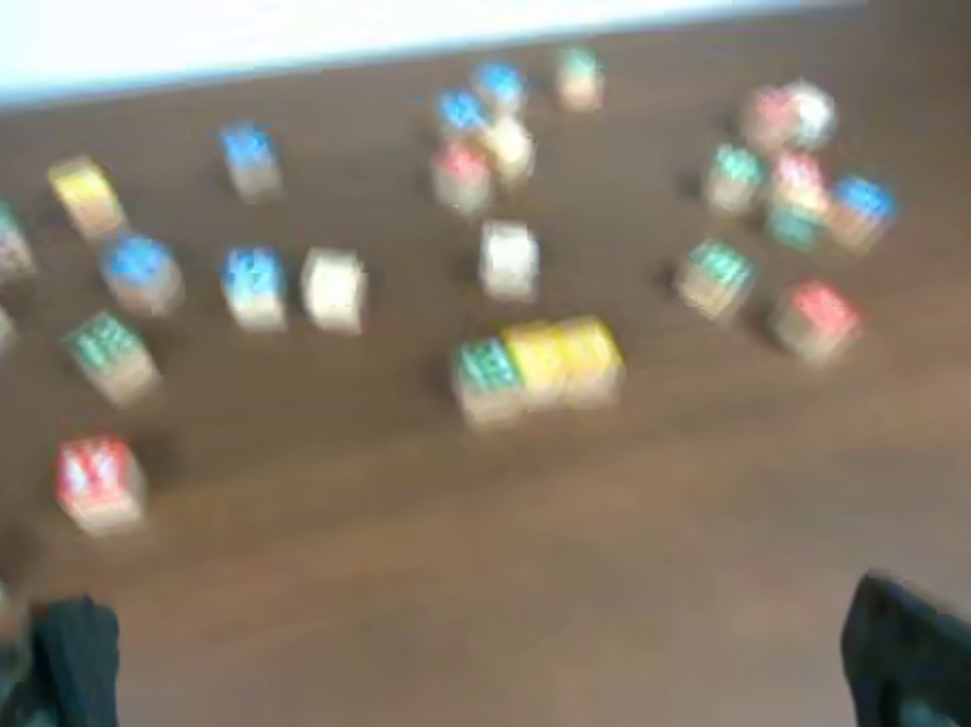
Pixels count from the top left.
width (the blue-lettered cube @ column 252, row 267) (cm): 4
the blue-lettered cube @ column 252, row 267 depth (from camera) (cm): 44
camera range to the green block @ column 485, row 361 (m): 0.40
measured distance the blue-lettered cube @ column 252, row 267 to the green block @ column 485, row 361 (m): 0.16
